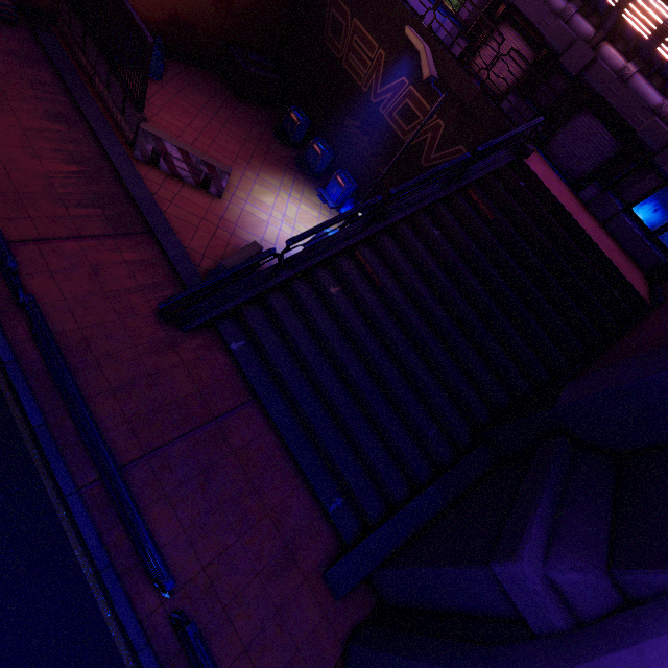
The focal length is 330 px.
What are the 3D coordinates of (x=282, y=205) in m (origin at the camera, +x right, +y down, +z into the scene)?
(-1.87, -4.66, 12.08)

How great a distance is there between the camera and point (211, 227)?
9.67m

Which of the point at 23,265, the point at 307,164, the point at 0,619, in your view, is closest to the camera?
the point at 0,619

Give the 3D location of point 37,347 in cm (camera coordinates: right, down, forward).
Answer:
(-532, 23, 599)

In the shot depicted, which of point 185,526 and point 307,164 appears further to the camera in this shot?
point 307,164

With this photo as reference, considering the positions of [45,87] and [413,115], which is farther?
[413,115]

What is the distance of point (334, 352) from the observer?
8258 millimetres

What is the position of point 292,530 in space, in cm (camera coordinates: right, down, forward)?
(-84, 399, 677)

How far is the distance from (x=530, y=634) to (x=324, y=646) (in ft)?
11.8

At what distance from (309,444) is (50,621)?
15.8ft

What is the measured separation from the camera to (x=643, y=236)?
12.6 meters

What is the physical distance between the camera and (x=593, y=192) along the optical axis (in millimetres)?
13078

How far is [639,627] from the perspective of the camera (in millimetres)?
3645

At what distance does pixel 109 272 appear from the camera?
7387 mm

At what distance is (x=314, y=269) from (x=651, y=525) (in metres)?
7.66

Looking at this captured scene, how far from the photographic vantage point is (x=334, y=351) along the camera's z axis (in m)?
8.24

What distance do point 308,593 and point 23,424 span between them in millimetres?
5850

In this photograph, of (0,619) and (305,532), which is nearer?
(0,619)

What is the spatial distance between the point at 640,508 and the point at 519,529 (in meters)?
1.79

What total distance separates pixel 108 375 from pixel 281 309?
3.87 meters

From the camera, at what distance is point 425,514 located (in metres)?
7.23

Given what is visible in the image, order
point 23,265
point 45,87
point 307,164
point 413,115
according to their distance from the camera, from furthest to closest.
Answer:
point 307,164 → point 413,115 → point 45,87 → point 23,265

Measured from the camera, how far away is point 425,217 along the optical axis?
381 inches
